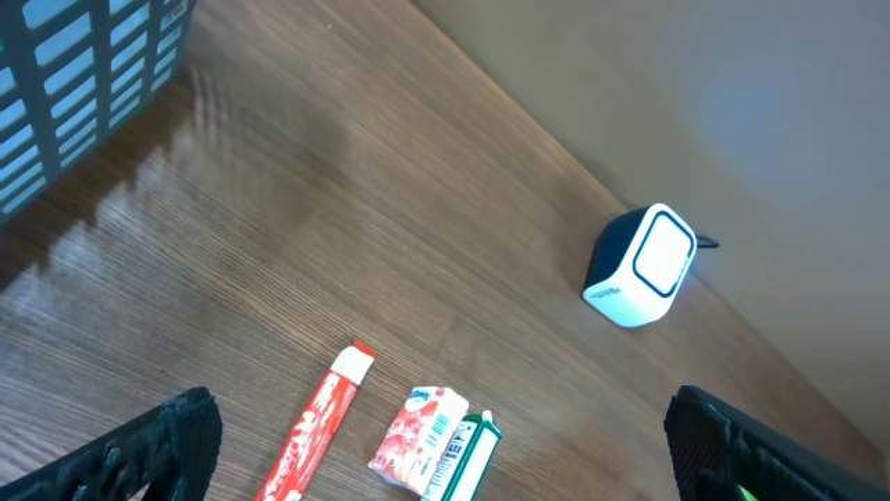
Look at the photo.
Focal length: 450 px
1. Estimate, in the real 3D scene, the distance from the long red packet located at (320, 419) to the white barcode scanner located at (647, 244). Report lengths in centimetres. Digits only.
37.6
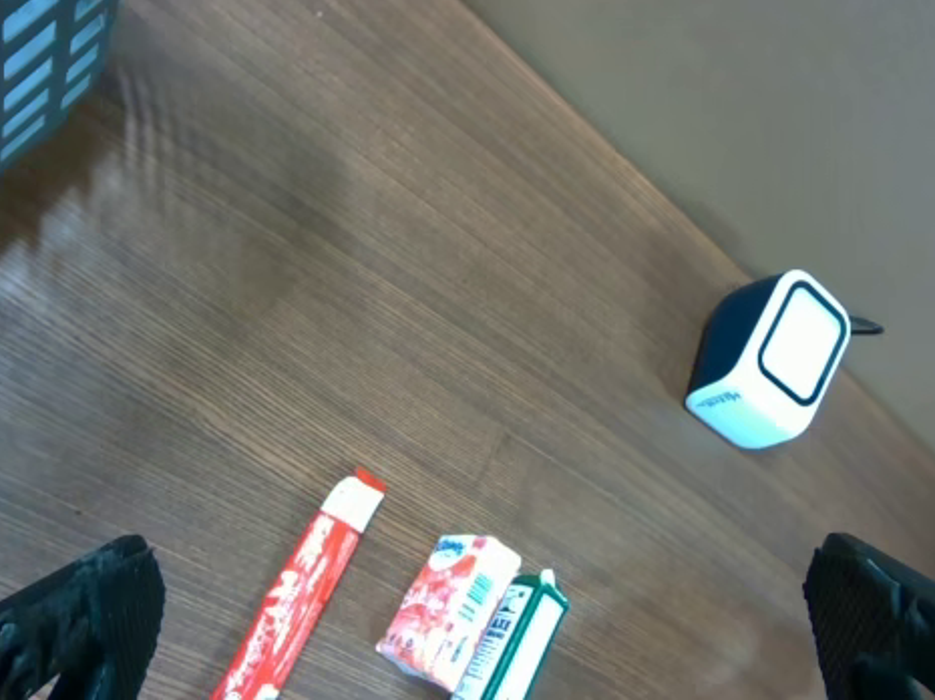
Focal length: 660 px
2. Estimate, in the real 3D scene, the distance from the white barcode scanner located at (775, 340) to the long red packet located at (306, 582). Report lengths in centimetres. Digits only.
36.9
